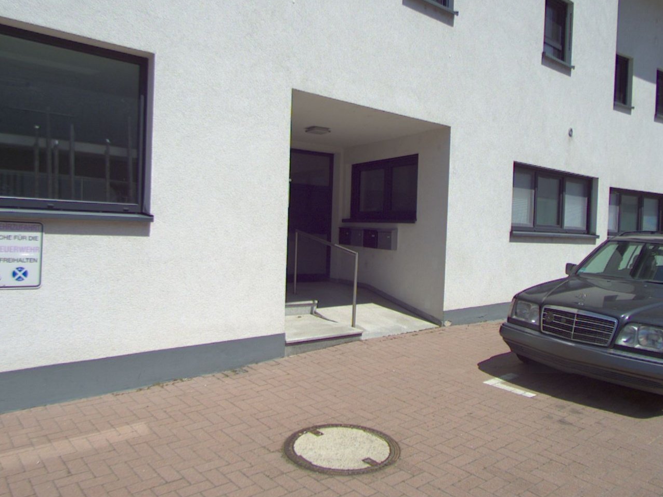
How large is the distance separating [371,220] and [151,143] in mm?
4639

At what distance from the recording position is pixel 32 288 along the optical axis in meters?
3.99

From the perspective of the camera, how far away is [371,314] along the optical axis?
7.17m

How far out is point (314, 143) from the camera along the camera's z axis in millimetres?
9025

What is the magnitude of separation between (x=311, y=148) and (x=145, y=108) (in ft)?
15.5

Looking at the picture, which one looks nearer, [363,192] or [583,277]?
[583,277]

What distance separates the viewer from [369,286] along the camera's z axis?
8619 mm

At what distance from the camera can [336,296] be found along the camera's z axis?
7.86 m

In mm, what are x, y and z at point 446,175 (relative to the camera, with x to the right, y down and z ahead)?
(1592, -963, 7116)

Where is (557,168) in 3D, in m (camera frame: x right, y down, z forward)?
(3.98, -1.35, 9.02)

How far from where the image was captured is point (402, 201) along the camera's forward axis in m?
8.30

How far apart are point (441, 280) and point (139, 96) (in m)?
4.52

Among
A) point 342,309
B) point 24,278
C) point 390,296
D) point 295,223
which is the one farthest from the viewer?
point 295,223

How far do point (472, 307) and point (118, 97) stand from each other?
5345mm

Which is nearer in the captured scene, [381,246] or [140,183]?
[140,183]

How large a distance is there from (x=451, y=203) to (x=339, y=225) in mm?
2765

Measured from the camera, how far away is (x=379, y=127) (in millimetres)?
7414

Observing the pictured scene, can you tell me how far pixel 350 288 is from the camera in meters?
8.41

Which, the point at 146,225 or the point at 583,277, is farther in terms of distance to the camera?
the point at 583,277

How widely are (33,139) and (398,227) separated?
5986mm

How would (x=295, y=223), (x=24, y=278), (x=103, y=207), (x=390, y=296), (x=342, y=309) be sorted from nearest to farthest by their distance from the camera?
(x=24, y=278) < (x=103, y=207) < (x=342, y=309) < (x=390, y=296) < (x=295, y=223)

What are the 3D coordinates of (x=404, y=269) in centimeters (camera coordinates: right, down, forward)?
(112, 31, 791)

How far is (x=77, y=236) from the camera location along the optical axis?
418 centimetres
